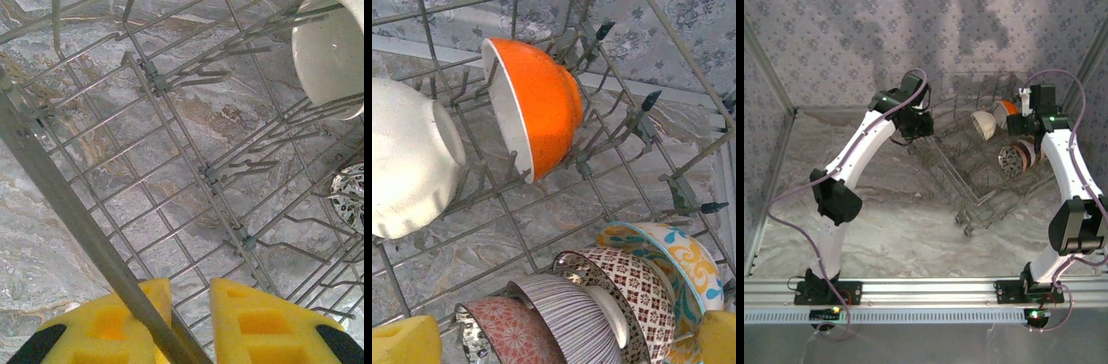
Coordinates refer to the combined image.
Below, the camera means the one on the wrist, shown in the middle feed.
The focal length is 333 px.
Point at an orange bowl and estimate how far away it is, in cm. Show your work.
Position in the image: (544, 101)
Edges: (515, 40), (559, 162)
Size in pixels = √((559 − 515)² + (162 − 40)²) = 130 px
True size ≈ 9.2 cm
Distance = focal length × true size ÷ size in pixels = 333 × 9.2 ÷ 130 = 23.6 cm
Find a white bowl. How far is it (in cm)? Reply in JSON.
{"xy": [379, 152], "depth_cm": 19.0}
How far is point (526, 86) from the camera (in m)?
0.218
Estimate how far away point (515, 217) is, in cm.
34.4
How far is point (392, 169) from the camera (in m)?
0.194
